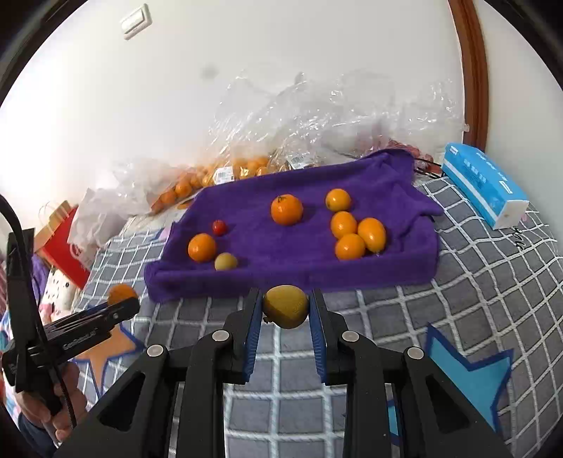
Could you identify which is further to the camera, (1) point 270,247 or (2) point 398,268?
(1) point 270,247

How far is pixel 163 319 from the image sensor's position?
229 mm

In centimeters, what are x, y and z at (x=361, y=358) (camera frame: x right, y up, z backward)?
(2.5, -3.9, -6.2)

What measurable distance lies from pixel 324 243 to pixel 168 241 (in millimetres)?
217

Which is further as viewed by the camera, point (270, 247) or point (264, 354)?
point (270, 247)

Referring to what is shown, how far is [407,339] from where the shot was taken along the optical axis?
0.515ft

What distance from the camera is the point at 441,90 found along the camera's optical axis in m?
0.28

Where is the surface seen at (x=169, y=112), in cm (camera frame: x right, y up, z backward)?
(-28.5, 31.4, -41.0)

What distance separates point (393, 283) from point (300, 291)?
0.423ft

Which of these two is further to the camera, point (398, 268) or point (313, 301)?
point (398, 268)

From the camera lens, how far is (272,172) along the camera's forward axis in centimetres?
39.0

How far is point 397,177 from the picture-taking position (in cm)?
26.9

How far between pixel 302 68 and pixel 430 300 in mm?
473

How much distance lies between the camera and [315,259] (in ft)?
0.81

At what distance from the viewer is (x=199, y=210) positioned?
1.144 ft

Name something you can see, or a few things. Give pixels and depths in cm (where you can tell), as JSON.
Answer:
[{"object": "small red tomato", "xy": [219, 227], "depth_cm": 31.1}, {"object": "blue tissue pack", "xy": [484, 183]}, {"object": "purple towel", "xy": [310, 176], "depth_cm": 34.9}, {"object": "small yellow-green fruit", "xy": [286, 305], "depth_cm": 10.7}, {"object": "pale yellow fruit", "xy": [226, 261], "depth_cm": 24.7}]

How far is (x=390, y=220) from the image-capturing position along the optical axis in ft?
0.83

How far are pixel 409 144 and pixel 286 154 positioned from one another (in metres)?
0.26
